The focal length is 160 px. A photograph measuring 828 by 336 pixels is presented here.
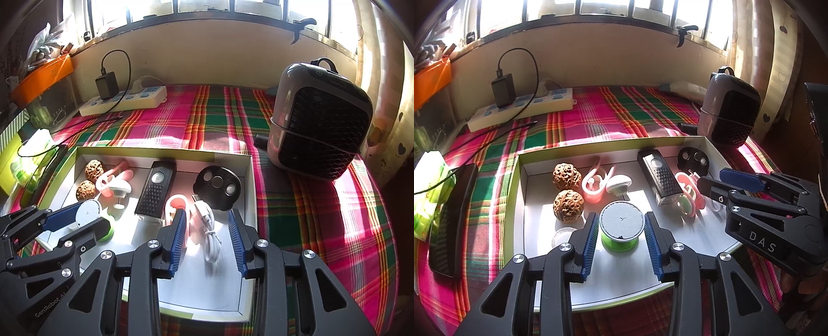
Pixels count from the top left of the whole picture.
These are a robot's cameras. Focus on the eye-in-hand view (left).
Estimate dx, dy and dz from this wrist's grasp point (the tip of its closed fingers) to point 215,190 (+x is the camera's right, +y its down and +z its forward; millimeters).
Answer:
(9, -21, 20)

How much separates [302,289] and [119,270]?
9.0 cm

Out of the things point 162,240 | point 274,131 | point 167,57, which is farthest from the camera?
point 167,57

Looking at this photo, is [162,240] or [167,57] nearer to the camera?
[162,240]

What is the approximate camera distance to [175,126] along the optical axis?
0.258 metres

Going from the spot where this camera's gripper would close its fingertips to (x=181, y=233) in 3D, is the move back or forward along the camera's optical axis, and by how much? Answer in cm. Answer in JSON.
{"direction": "back", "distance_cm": 3.3}

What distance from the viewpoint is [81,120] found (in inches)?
12.34

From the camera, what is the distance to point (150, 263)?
2.47 inches

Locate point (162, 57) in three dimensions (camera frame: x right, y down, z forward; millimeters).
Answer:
(-117, -314, 335)

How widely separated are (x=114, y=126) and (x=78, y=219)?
0.696 feet

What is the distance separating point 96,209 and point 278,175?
0.681 ft

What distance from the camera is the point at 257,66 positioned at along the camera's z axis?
1.091 feet

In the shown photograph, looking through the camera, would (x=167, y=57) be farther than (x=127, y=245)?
Yes

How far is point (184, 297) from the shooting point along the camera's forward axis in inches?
4.05

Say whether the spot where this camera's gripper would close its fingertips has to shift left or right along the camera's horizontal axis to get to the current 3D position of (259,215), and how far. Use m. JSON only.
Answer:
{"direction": "right", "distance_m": 0.054}

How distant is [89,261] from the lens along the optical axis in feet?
0.374

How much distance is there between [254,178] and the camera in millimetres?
184

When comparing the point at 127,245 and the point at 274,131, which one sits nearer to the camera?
the point at 127,245

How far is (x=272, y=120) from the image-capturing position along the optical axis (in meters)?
0.162

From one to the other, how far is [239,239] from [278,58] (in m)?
0.436

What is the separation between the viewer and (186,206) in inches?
5.57

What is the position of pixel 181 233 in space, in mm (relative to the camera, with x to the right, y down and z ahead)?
(-16, 39, 99)

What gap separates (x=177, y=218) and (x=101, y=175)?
0.124 meters

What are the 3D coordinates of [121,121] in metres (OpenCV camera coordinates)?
(-0.168, -0.103, 0.275)

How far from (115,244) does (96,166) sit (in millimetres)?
97

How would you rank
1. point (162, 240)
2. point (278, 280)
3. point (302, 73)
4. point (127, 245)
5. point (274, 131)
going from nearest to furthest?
point (278, 280), point (162, 240), point (302, 73), point (127, 245), point (274, 131)

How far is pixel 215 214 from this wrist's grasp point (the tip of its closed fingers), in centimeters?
2.5
